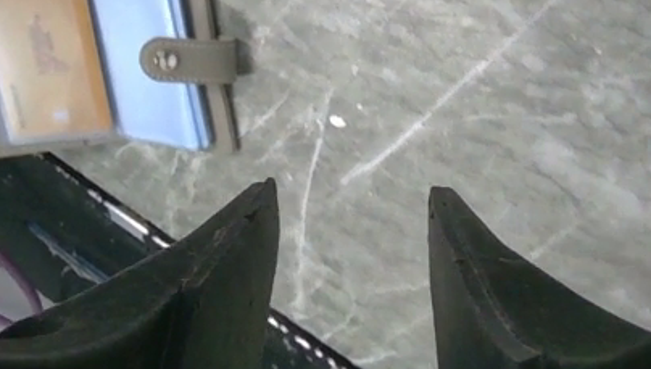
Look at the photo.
The distance between the camera and the spot at pixel (x=382, y=55) comes out to 29.9 centimetres.
From where the picture was taken, the spot at pixel (x=62, y=297) is about 51.5 centimetres away.
The spot at pixel (x=493, y=47) sits 27.1 centimetres from the camera.
The camera is separated from the spot at pixel (x=187, y=12) by 33.4 centimetres.
The actual distance between the spot at pixel (x=493, y=47) and the spot at pixel (x=252, y=39) is close to 11.9 centimetres.
Between the spot at pixel (x=252, y=39) and the spot at pixel (x=139, y=358), the one lying at greater depth is the spot at pixel (x=252, y=39).
The real-world distance between the spot at pixel (x=139, y=358) and the spot at pixel (x=187, y=12) is approximately 28.8 centimetres.
The spot at pixel (x=245, y=327) is at a depth of 11.6 centimetres.
